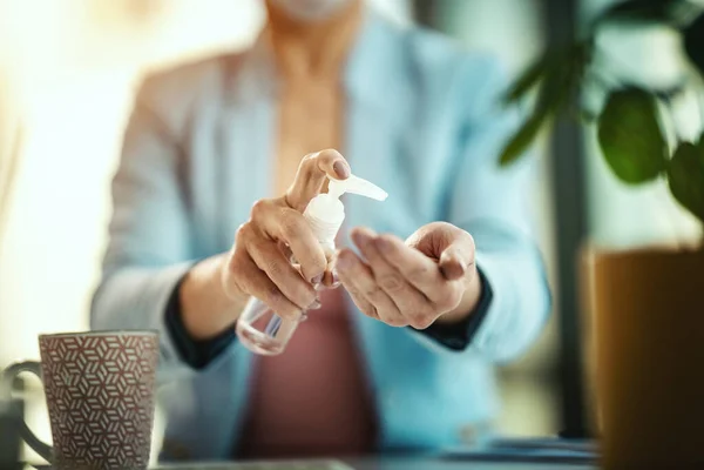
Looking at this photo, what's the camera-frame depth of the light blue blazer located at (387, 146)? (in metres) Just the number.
1.5
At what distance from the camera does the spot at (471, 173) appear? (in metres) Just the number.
1.4
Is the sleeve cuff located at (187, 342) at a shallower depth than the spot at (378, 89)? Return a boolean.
true
